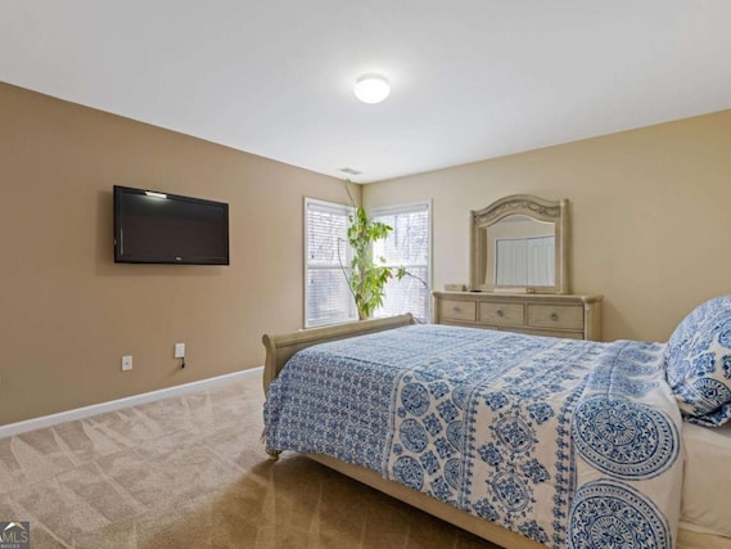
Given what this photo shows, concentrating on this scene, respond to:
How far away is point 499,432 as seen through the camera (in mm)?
1419

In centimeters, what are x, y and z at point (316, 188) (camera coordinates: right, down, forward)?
(-63, -111, 484)

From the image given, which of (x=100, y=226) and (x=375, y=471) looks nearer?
(x=375, y=471)

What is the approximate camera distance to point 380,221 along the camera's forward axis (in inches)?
207

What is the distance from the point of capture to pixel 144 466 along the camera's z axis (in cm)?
221

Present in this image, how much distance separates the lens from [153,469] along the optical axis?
2.16 m

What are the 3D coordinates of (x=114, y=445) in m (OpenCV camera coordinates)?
(-1.66, 1.13, 2.46)

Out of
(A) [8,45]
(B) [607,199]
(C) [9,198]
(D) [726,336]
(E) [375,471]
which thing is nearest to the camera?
(D) [726,336]

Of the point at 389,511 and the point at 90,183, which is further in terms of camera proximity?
the point at 90,183

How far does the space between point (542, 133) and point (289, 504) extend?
3.56 m

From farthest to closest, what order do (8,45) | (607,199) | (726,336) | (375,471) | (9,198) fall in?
(607,199), (9,198), (8,45), (375,471), (726,336)

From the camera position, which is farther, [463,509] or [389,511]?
[389,511]

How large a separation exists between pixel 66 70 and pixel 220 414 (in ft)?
8.65

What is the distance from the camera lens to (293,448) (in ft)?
6.77

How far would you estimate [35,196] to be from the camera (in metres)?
2.71

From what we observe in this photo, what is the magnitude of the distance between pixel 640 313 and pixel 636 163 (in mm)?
1324

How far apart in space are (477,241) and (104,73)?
3.60 m

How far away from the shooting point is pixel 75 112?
2892 mm

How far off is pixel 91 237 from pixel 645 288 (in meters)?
4.70

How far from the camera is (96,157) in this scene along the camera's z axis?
302 centimetres

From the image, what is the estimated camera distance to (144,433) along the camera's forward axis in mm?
2642

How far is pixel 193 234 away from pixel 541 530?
3387mm

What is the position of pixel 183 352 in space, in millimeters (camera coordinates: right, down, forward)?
(-1731, 742, 3547)
